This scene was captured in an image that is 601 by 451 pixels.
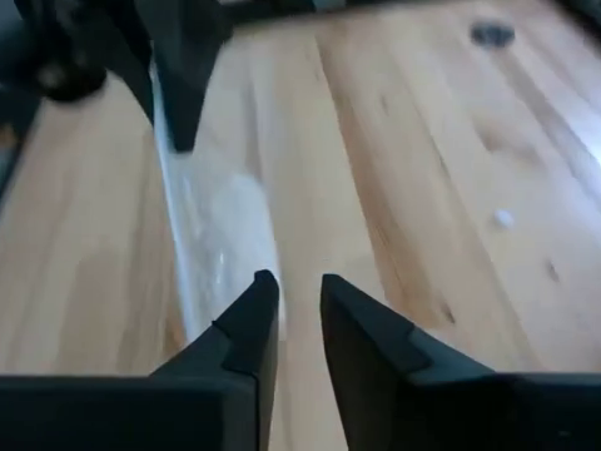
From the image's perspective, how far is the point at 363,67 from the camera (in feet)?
1.730

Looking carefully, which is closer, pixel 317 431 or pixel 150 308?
pixel 317 431

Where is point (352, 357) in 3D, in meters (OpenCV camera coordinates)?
(0.010, 0.026, 0.081)

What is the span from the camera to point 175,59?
0.651 feet

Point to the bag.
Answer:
[208,232]

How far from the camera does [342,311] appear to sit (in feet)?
0.279

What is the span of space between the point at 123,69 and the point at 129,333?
224mm

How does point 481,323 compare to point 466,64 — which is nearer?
point 481,323

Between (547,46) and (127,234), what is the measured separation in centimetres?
54.4

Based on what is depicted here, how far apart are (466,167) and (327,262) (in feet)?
0.574

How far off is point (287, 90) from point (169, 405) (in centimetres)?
51.3

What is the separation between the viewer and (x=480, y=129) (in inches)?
17.41

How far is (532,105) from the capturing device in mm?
457

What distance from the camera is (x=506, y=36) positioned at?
53.4 cm

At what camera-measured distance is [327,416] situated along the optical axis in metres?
0.287

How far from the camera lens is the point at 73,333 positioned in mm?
337

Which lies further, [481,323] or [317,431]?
[481,323]

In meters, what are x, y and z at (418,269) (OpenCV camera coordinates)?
(0.099, 0.037, 0.349)
